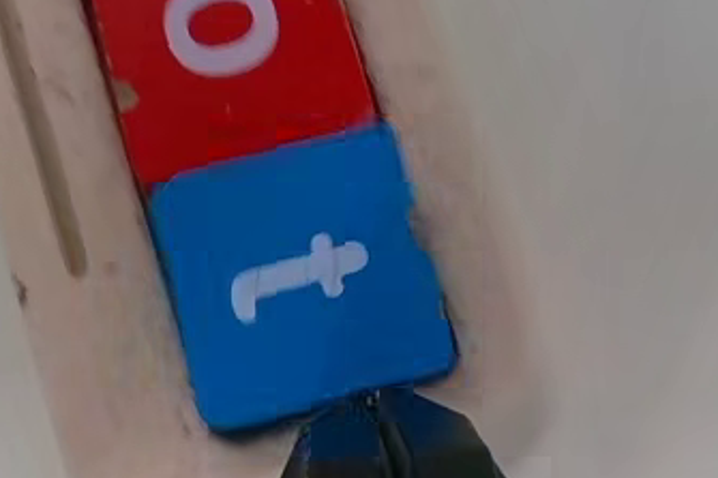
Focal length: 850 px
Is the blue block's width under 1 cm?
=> nope
